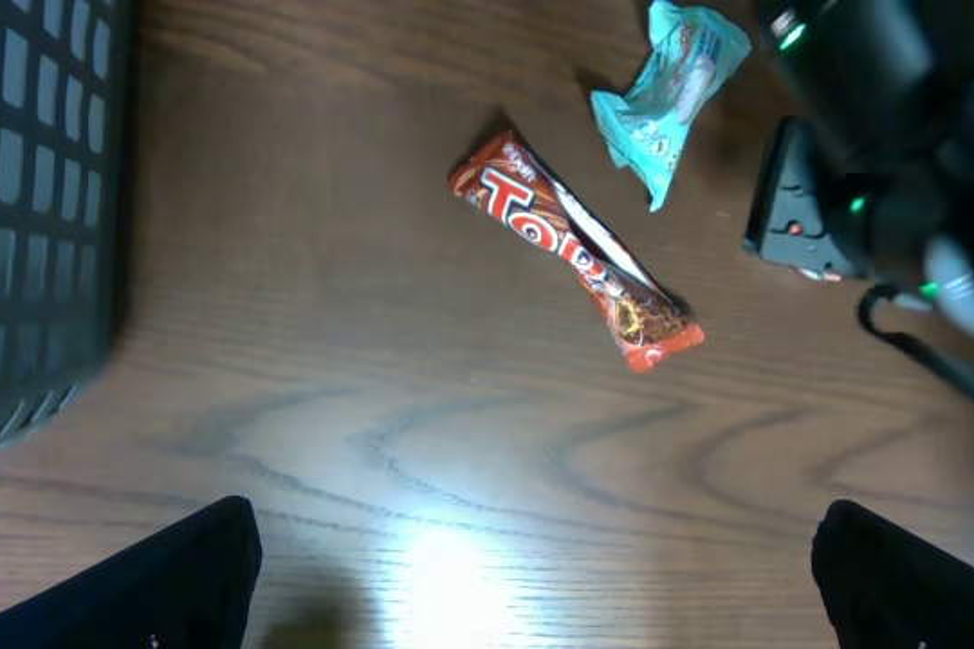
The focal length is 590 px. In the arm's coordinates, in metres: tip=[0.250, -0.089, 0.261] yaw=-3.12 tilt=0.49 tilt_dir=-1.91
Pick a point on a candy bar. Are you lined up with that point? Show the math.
Candy bar: pixel (572, 253)
Where the gripper would land: (449, 380)
Gap right in the image: about 0.065 m
Gap up in the image: about 0.076 m
Image right, in the arm's axes = (cos(yaw), sin(yaw)) = (cos(-3.12), sin(-3.12)) = (-1.000, -0.022)
Image up, in the arm's axes = (-sin(yaw), cos(yaw)) = (0.022, -1.000)
Move = gap right * image right + gap up * image up = 0.065 * (-1.000, -0.022) + 0.076 * (0.022, -1.000) = (-0.063, -0.077) m
Goal = tip + move = (0.250, -0.089) + (-0.063, -0.077) = (0.187, -0.166) m
Length of the move = sqrt((-0.063)^2 + (-0.077)^2) = 0.099 m
Lined up (within 0.02 m)? 0.099 >= 0.02, so no
